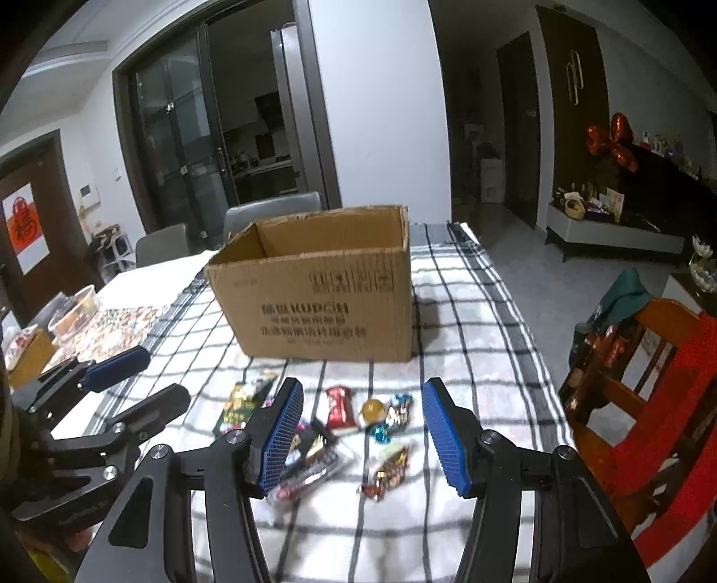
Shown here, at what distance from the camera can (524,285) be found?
1634 mm

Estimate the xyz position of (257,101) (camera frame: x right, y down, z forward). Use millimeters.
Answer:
(-1383, -2727, 2679)

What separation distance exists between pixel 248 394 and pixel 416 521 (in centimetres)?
22.7

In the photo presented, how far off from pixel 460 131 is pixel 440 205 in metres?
2.48

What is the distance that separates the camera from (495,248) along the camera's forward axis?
209.0cm

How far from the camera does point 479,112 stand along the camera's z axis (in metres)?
2.62

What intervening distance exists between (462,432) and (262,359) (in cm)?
33.6

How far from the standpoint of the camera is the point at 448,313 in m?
0.39

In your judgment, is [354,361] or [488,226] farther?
[488,226]

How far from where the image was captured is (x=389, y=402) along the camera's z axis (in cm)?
27.9

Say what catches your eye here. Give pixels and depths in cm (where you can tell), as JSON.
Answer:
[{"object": "golden round sweet", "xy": [373, 411], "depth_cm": 26.9}, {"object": "checked cloth", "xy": [471, 323], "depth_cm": 37.0}, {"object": "gold-wrapped candy", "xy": [390, 469], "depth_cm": 21.4}, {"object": "clear food container", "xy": [74, 309]}, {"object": "open-topped brown cardboard box", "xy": [323, 295], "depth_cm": 28.0}, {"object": "red packet", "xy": [339, 406], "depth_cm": 27.3}]

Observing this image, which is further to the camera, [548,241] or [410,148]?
[548,241]

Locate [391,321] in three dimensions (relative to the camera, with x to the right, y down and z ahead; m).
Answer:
(0.030, 0.013, 0.290)

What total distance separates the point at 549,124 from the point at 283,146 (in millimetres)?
3263

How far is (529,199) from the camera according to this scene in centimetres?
235.4

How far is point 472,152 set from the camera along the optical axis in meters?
2.96

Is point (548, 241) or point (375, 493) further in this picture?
point (548, 241)

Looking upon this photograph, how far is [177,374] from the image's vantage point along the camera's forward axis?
0.36m
